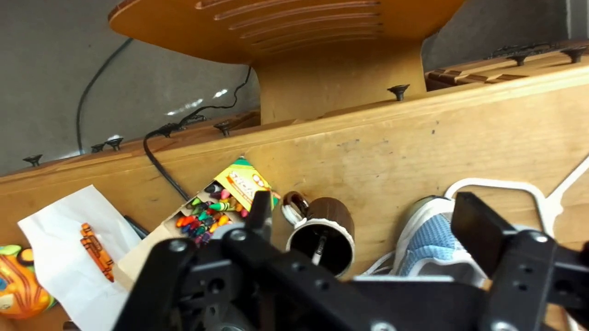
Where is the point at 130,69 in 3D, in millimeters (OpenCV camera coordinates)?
(-623, -366, 1263)

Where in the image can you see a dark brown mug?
[332,213]

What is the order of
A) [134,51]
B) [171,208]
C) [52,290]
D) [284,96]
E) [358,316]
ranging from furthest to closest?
[134,51]
[284,96]
[52,290]
[171,208]
[358,316]

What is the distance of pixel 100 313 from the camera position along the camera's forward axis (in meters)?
0.55

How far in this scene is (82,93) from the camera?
1.33 metres

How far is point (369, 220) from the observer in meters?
0.43

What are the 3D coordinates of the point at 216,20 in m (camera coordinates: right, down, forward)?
(-0.106, -0.191, 0.441)

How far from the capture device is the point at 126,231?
0.48 meters

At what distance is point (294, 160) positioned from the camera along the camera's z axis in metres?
0.43

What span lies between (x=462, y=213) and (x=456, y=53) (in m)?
1.06

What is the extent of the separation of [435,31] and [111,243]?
612 millimetres

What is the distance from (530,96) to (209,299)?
1.280 feet

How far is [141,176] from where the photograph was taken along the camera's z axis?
0.48m

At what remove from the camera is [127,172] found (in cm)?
47.8

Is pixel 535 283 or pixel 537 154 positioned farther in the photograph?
pixel 537 154

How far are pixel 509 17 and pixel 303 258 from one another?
1188mm

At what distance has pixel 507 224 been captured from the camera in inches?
5.01

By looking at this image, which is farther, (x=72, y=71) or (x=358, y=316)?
(x=72, y=71)

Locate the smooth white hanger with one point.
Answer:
(550, 208)

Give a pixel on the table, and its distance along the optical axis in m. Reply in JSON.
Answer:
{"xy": [414, 142], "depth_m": 0.394}
